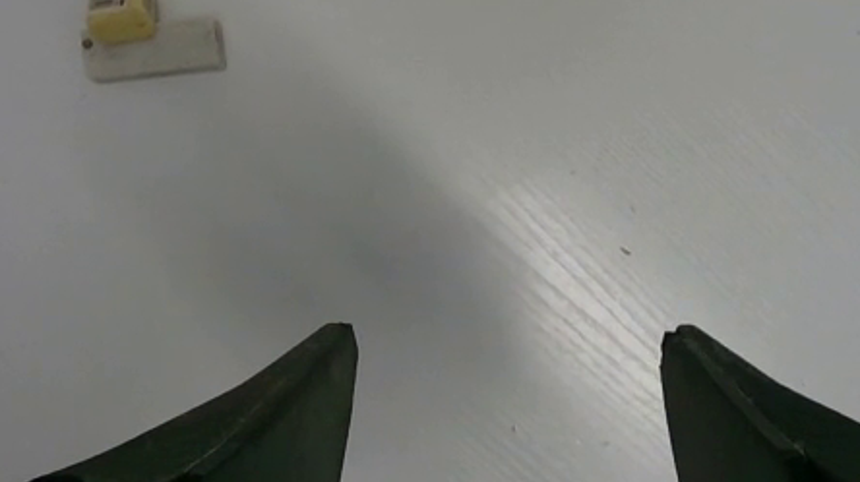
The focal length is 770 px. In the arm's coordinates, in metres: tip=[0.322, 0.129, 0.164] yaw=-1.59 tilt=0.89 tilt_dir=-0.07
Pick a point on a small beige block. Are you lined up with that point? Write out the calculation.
Small beige block: at (186, 47)
Going straight down, the gripper lands at: (485, 297)
Gap right in the picture ≈ -0.123 m
Gap up in the picture ≈ 0.105 m
Picture right, in the arm's axes = (cos(yaw), sin(yaw)) = (cos(-1.59), sin(-1.59)) = (-0.019, -1.000)
Picture up, in the arm's axes = (-sin(yaw), cos(yaw)) = (1.000, -0.019)
Move = gap right * picture right + gap up * picture up = -0.123 * (-0.019, -1.000) + 0.105 * (1.000, -0.019) = (0.107, 0.121) m
New position = tip + move = (0.322, 0.129) + (0.107, 0.121) = (0.429, 0.250) m
Length of the move = sqrt(0.107^2 + 0.121^2) = 0.162 m
Lined up (within 0.02 m)? 0.162 >= 0.02, so no
